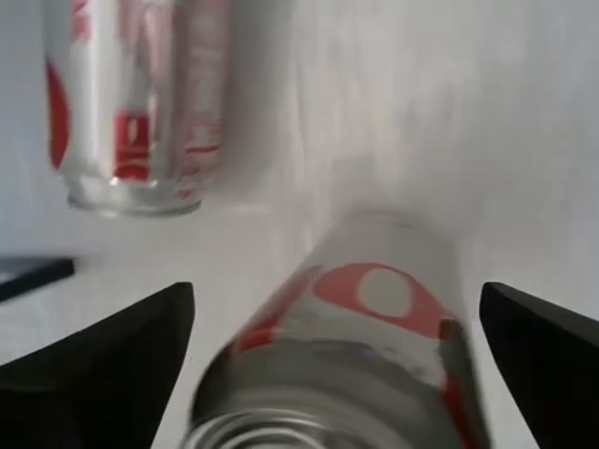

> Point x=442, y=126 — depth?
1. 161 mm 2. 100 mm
1.
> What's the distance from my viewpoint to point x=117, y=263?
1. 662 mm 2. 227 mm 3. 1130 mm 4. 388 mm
2.
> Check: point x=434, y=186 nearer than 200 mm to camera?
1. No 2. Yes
2.
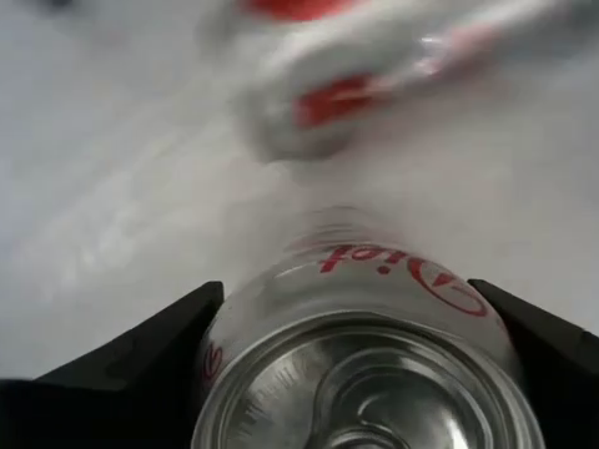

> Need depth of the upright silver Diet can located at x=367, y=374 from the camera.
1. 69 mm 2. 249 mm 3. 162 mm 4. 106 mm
1.
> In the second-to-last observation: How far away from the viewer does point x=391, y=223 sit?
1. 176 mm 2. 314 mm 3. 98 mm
1.
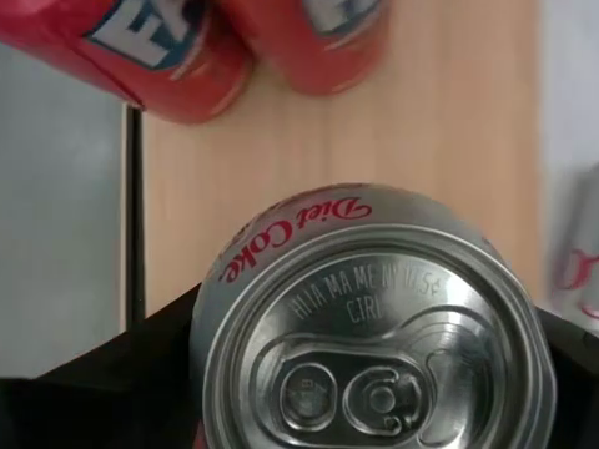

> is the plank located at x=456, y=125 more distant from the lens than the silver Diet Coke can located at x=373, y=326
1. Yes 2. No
1.
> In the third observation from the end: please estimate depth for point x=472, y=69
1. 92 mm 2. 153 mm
2.
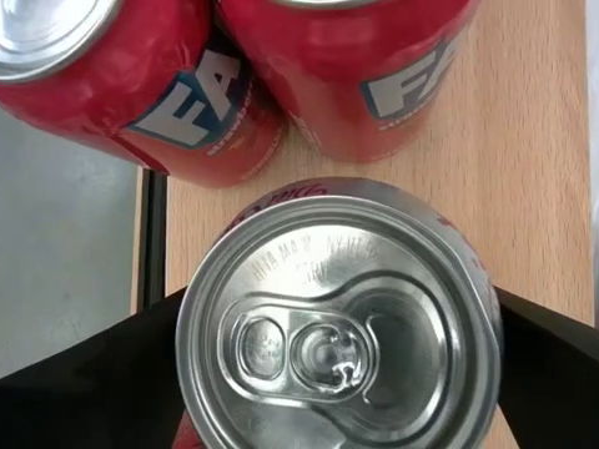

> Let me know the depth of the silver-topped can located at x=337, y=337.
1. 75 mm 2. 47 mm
1.
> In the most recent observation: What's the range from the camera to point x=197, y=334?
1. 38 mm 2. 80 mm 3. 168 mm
2.
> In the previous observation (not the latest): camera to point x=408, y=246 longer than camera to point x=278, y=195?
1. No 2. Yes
1.
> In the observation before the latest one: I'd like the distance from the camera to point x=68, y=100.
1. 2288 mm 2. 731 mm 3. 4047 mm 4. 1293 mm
4.
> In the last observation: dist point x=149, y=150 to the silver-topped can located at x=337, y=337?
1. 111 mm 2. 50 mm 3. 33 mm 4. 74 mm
4.
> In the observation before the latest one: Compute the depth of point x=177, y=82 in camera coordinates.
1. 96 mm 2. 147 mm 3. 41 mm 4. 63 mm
2.
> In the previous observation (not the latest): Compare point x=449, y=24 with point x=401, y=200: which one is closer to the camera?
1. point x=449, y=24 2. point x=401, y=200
2.
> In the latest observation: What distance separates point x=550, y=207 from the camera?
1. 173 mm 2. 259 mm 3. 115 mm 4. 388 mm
1.
